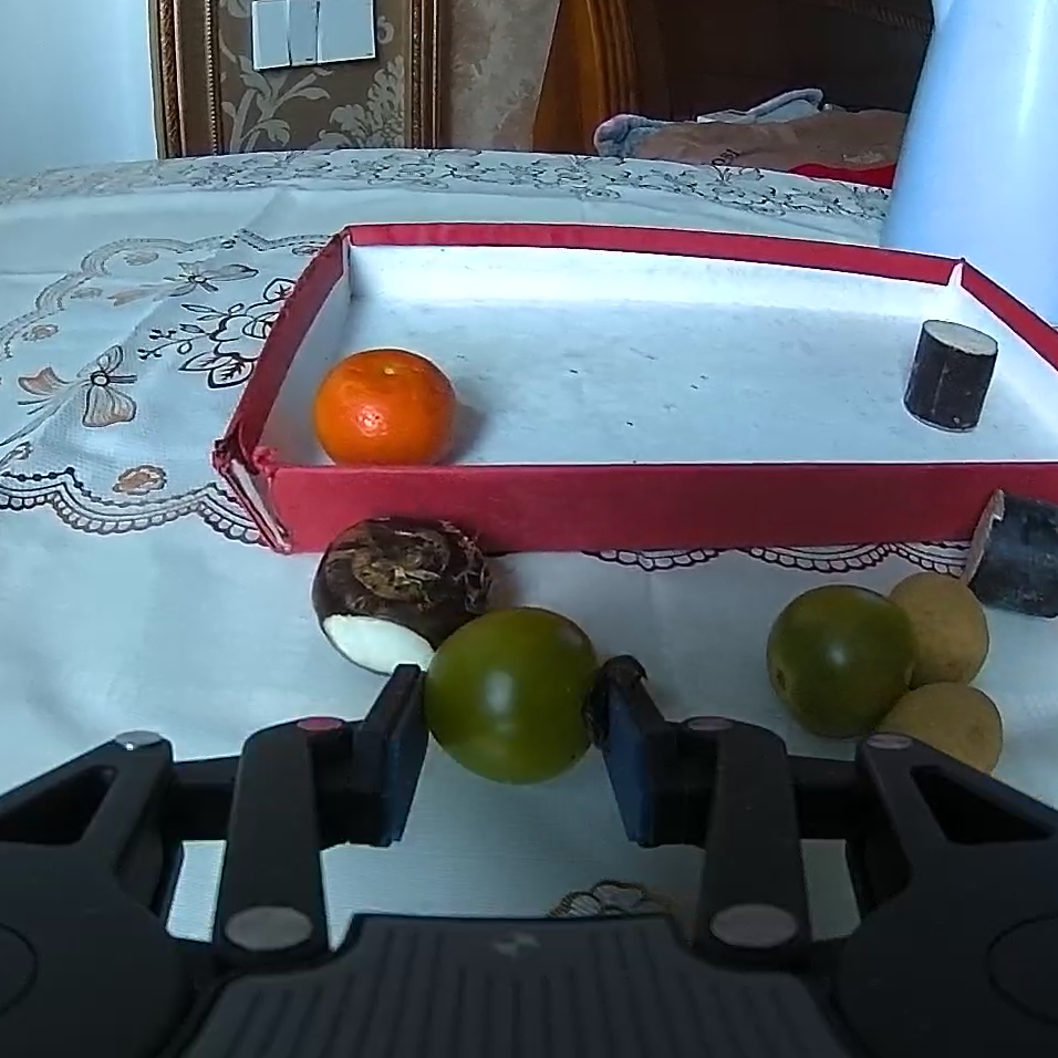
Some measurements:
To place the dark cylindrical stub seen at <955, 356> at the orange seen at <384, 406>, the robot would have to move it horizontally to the left in the image.
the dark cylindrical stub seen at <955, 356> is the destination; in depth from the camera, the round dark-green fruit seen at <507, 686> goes farther
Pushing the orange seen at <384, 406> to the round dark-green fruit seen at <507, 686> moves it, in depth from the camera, closer
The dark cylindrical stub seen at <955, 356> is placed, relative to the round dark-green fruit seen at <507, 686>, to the right in this shot.
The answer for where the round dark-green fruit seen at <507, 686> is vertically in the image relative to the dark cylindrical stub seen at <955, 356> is down.
